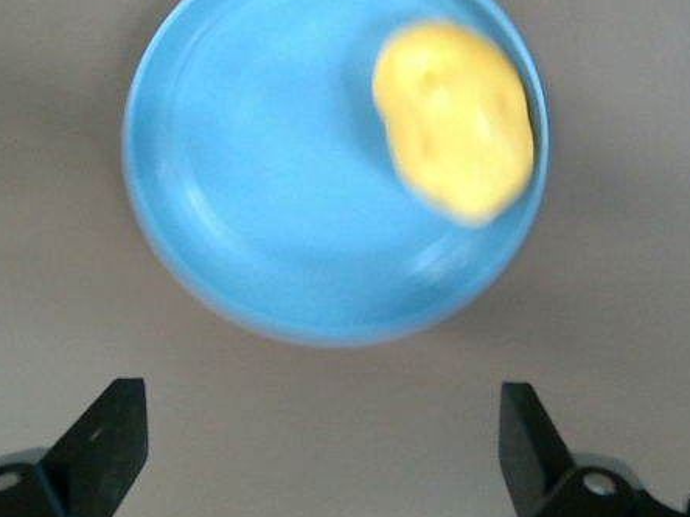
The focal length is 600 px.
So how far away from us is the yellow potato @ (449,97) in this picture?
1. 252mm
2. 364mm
1.
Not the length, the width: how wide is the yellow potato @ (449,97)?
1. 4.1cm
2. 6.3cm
2.
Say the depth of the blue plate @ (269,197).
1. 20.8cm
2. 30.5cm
2.
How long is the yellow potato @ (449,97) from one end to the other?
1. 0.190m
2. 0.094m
2.
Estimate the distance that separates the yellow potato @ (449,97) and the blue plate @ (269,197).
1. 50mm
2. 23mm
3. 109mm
3.
